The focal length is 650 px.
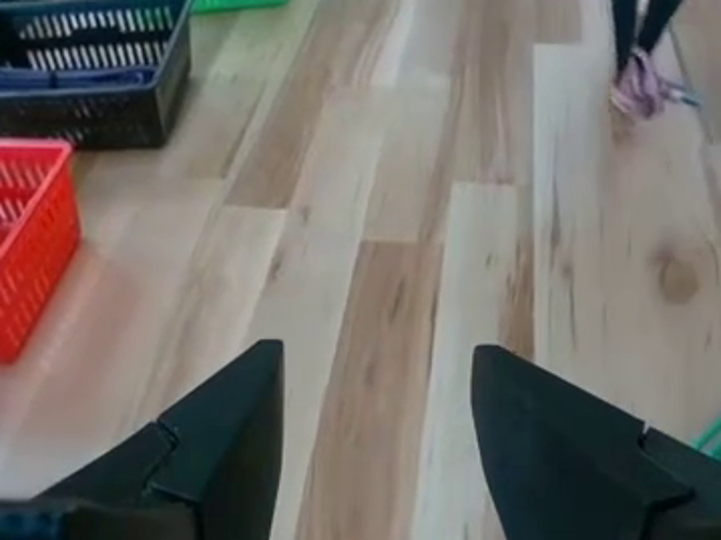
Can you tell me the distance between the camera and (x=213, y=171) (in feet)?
1.279

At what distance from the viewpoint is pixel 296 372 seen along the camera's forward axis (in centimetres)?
29.4

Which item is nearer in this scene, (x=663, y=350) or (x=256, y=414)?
(x=256, y=414)

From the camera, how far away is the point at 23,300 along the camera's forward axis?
0.997 ft

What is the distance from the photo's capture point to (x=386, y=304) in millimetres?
316

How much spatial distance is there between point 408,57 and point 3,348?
1.040ft

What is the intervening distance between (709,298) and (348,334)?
16.7 cm

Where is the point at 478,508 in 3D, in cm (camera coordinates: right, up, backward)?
(4.5, -9.1, -25.0)

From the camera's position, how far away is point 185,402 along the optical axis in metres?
0.080

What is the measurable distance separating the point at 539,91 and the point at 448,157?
0.285 ft

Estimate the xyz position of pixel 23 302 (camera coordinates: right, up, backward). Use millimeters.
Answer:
(-163, -16, -304)

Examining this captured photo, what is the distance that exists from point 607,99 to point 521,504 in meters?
0.374

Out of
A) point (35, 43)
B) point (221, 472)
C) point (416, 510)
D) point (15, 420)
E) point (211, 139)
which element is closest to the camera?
point (221, 472)

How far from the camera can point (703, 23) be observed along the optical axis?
459 millimetres

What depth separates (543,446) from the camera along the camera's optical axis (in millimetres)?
81

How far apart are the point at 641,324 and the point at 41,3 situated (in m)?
0.427

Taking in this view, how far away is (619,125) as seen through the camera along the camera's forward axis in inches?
15.44

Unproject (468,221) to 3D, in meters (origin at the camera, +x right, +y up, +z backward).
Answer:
(0.057, 0.026, -0.349)

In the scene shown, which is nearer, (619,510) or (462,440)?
(619,510)

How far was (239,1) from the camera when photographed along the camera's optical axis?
0.511m

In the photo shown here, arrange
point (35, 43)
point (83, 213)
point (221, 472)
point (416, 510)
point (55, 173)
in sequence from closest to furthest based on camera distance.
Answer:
point (221, 472)
point (416, 510)
point (55, 173)
point (83, 213)
point (35, 43)

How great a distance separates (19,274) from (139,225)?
8.0 centimetres
